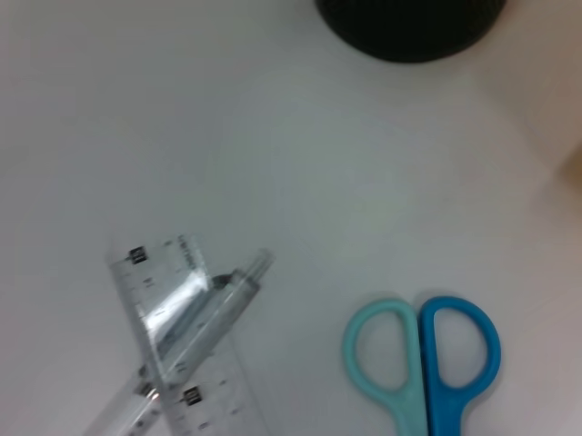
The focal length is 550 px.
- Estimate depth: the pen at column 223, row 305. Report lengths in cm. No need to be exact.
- approximately 19 centimetres
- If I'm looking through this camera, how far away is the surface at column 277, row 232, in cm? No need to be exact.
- approximately 20 centimetres
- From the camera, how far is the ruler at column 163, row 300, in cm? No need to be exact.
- approximately 19 centimetres
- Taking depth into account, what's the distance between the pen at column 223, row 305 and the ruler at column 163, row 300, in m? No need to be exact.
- approximately 0.02 metres
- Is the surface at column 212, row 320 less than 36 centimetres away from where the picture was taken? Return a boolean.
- true
